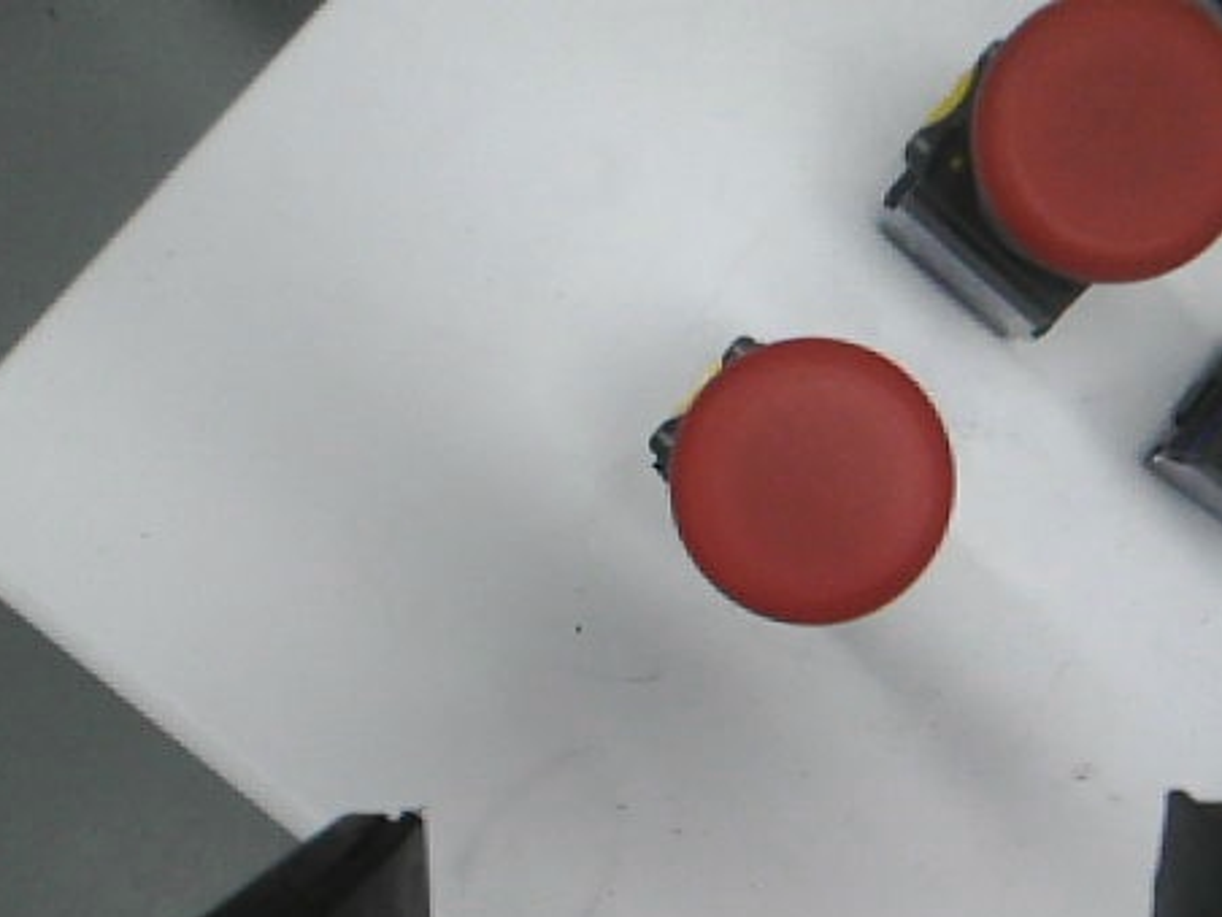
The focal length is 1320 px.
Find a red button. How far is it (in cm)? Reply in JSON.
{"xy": [809, 472], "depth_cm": 17.4}
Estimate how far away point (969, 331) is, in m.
0.249
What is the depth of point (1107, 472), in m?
0.253
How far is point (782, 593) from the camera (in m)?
0.175
